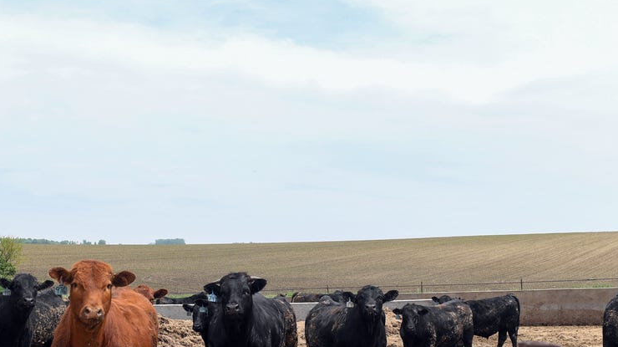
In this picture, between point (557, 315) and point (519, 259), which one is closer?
point (557, 315)

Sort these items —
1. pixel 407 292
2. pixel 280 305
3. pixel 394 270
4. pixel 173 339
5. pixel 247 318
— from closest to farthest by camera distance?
pixel 247 318
pixel 280 305
pixel 173 339
pixel 407 292
pixel 394 270

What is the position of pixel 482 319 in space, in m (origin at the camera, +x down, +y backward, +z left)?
(3.72, -19.47, -4.40)

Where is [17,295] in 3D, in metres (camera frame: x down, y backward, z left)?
(1.87, -11.50, 4.46)

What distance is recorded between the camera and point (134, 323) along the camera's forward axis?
846 cm

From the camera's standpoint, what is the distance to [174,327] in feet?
59.3

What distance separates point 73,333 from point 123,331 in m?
0.63

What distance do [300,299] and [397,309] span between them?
38.9 feet

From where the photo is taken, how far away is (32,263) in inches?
2523

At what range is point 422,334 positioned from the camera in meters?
15.5

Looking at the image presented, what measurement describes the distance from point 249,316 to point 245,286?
419mm

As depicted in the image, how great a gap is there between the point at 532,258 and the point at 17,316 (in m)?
55.3

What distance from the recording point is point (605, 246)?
68151mm

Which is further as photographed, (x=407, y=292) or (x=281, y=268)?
(x=281, y=268)

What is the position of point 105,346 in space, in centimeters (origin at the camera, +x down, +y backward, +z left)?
(171, -746, 201)

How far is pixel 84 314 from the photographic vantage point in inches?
272

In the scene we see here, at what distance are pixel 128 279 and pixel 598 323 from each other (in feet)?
69.7

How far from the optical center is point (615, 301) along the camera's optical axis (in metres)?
11.2

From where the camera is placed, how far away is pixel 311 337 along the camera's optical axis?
1234 cm

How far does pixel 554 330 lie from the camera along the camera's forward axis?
80.0 ft

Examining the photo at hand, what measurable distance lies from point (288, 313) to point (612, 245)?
61.4 m

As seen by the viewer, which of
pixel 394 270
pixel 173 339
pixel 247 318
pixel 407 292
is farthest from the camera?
pixel 394 270

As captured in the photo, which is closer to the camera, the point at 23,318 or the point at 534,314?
the point at 23,318
